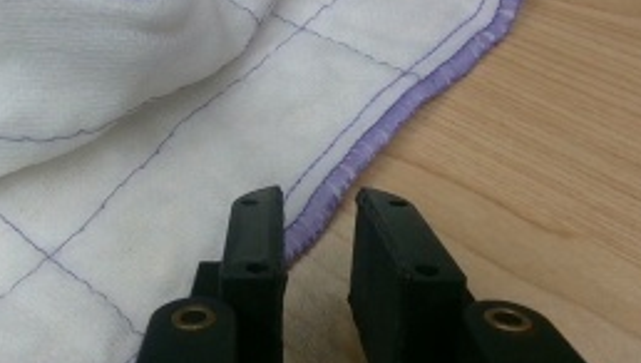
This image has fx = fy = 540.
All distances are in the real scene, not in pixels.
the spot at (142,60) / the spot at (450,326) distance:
92 mm
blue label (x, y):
not in frame
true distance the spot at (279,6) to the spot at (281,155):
58 mm
